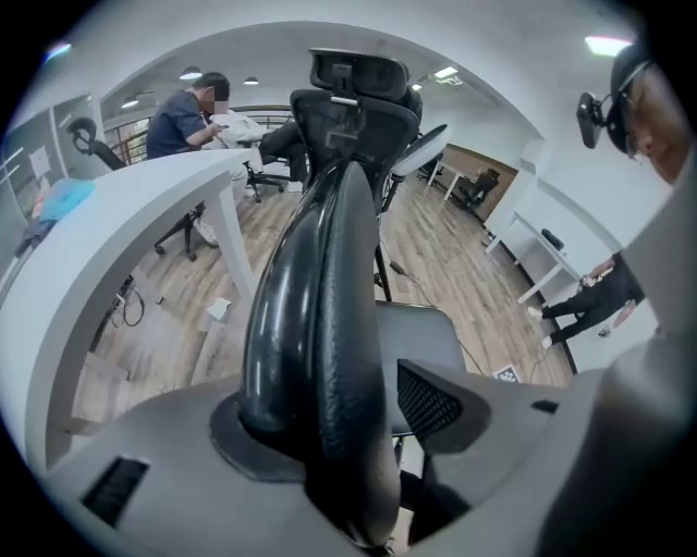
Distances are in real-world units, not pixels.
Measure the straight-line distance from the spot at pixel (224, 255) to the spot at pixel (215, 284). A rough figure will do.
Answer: 0.7 m
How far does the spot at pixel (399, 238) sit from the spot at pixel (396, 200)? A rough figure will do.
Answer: 1.2 m
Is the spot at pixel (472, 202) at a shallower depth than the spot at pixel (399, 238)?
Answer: No
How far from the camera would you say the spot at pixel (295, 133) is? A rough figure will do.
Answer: 1.3 m
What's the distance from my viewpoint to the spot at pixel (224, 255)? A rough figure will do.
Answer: 0.4 m
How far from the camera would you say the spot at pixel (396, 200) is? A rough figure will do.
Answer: 2.5 m
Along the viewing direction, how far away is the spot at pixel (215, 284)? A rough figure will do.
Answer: 0.9 m
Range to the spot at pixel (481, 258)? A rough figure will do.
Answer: 2.0 m
